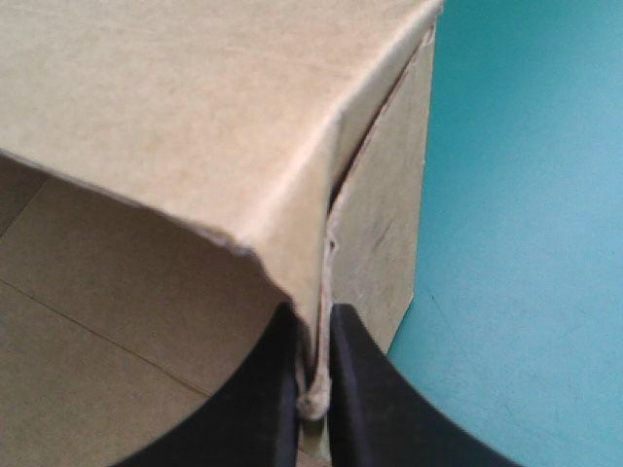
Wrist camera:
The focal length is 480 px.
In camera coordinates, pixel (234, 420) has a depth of 2.8 in.
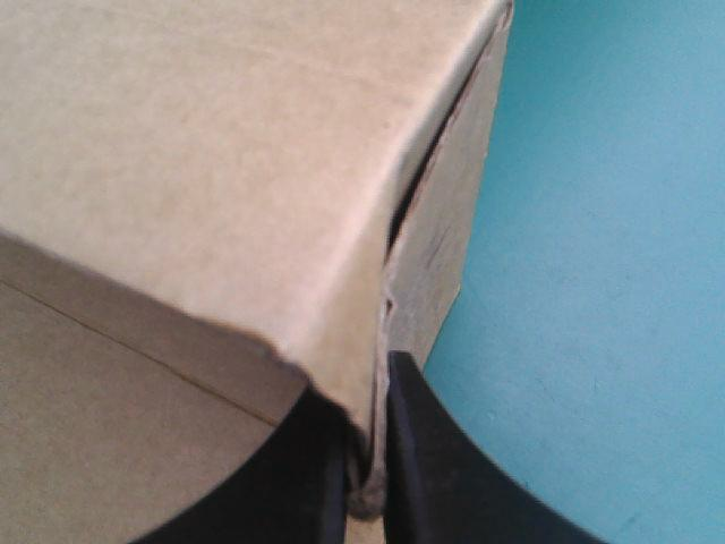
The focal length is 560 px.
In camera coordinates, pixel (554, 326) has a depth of 10.3 in.
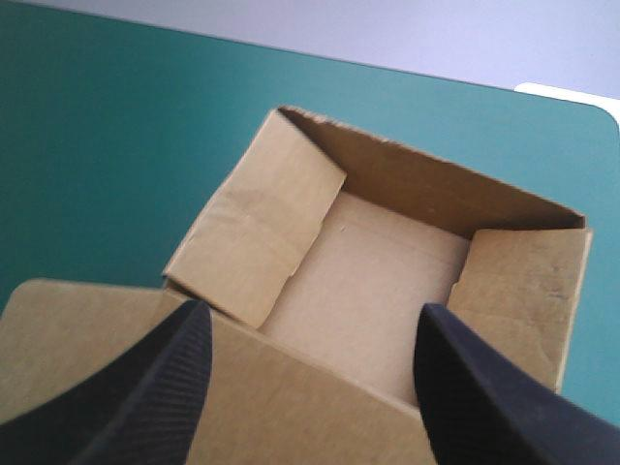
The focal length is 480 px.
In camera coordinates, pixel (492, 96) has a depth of 22.7 in.
